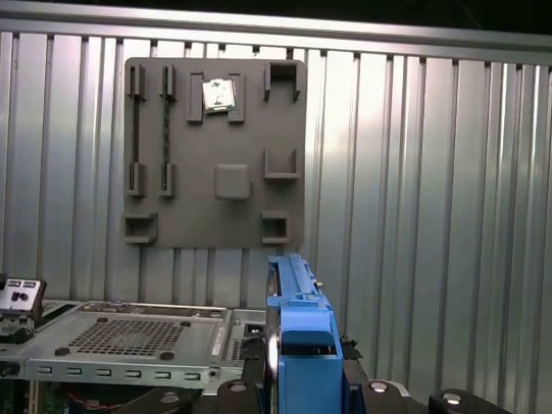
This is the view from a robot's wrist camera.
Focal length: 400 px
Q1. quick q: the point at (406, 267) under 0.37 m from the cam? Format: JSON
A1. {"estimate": false}

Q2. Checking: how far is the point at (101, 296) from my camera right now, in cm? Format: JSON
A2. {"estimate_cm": 46.5}

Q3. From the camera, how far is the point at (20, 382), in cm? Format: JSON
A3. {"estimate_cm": 44.0}

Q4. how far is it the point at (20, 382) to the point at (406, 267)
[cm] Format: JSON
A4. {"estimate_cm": 45.5}

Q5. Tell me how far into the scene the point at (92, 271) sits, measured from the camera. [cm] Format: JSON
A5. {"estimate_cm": 46.4}

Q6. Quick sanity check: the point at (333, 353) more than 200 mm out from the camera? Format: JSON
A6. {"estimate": false}

